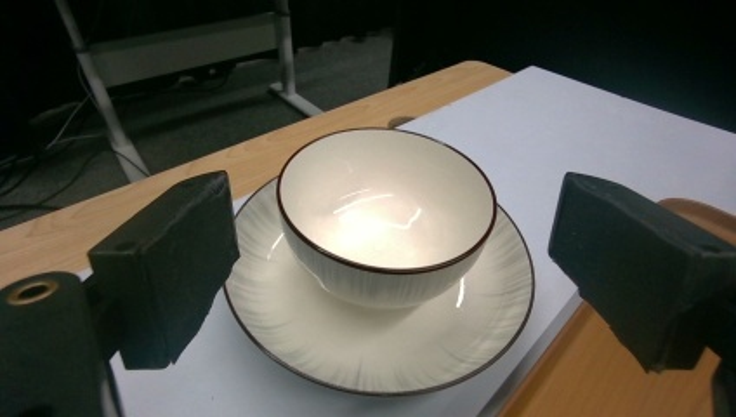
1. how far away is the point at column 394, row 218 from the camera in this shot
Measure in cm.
26.4
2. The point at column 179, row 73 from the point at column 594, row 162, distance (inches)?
79.8
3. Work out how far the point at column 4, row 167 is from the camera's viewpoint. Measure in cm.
135.4
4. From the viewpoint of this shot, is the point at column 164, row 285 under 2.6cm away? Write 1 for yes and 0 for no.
0
